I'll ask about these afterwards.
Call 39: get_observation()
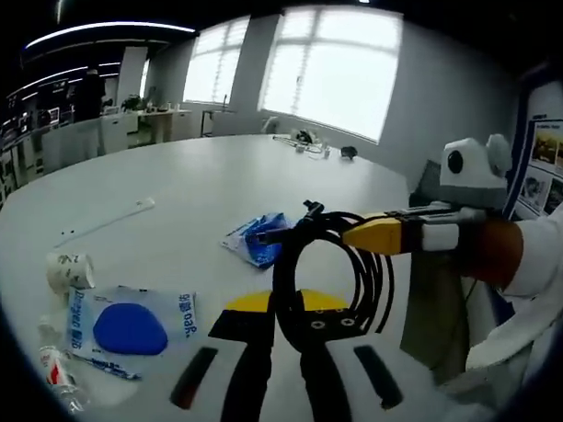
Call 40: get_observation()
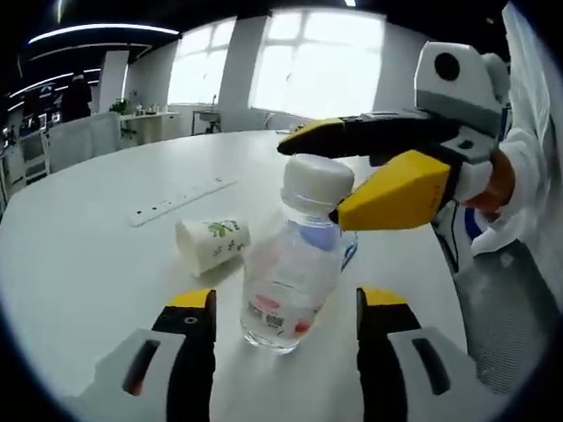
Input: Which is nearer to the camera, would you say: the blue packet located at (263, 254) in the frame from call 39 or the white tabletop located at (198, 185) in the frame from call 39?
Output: The blue packet is nearer the lens.
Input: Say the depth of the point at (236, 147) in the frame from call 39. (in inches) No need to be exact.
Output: 39 inches.
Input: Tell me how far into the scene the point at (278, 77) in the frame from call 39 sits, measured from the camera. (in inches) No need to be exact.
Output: Around 88 inches.
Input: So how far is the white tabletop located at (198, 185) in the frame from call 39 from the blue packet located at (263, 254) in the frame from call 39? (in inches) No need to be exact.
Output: Around 13 inches, point to point.
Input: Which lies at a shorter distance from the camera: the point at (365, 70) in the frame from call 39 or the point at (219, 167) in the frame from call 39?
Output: Looks like the point at (219, 167) in the frame from call 39.
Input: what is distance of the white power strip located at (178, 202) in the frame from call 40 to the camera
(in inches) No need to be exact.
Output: Looks like 14 inches.
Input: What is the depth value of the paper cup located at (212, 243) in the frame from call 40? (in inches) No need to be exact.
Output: 8 inches, roughly.
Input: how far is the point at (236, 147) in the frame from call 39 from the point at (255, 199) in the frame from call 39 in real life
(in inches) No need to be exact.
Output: roughly 23 inches
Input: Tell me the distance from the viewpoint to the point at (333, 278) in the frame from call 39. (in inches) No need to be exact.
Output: It's about 13 inches away.
